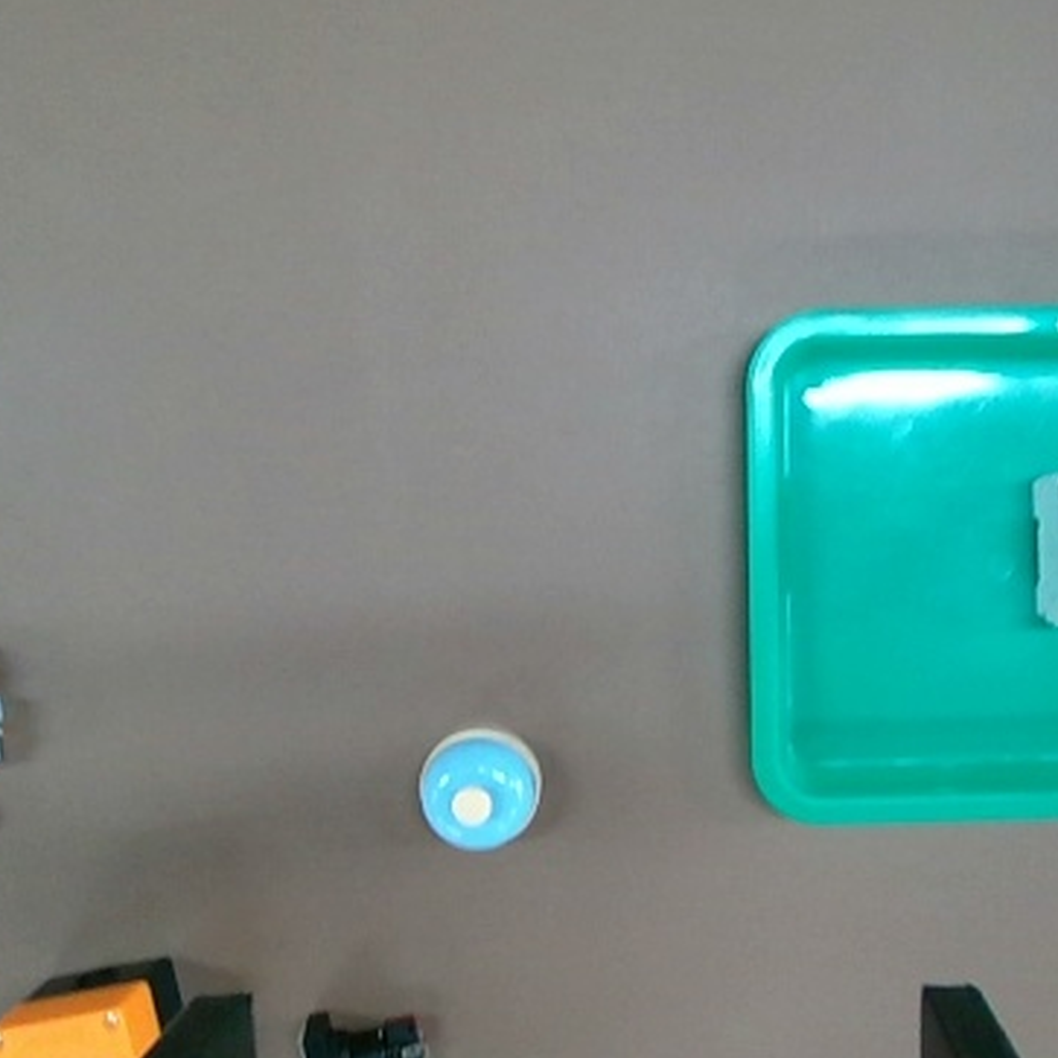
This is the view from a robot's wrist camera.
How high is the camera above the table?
59.8 centimeters

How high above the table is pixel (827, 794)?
2.5 centimeters

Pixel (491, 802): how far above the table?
3.6 centimeters

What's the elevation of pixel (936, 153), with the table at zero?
0.0 centimeters

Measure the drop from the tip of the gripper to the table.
44.3 centimeters

